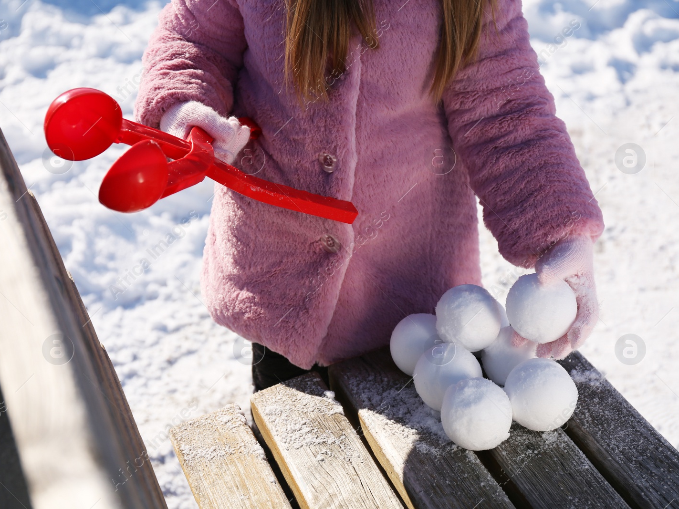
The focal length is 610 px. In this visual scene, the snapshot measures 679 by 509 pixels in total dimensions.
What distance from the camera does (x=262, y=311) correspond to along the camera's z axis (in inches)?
41.8

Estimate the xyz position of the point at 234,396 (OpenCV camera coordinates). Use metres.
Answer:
(-0.31, 0.42, 1.82)

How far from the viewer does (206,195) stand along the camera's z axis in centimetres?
239

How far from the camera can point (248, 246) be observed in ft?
3.50

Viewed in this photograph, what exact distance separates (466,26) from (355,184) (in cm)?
29

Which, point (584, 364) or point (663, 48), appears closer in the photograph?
point (584, 364)

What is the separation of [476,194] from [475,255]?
0.17 metres

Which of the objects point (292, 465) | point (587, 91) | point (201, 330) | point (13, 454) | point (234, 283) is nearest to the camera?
point (13, 454)

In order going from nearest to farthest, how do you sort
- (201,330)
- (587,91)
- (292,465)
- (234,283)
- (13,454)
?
(13,454), (292,465), (234,283), (201,330), (587,91)

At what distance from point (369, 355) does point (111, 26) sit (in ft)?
9.70

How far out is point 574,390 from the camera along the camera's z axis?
89 cm

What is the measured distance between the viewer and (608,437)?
890mm

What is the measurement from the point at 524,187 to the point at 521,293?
0.54ft

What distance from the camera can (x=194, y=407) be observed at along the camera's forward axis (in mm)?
1782

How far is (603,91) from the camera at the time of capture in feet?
9.30

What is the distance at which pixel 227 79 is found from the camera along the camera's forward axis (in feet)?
3.33

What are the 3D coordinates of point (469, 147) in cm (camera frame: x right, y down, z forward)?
(21, -17, 98)

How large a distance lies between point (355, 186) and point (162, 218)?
1.48m

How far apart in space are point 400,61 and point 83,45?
9.13ft

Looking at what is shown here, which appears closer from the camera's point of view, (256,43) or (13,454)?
(13,454)

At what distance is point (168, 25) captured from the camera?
1.01m

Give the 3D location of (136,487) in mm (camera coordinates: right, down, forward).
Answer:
(-149, 171, 447)
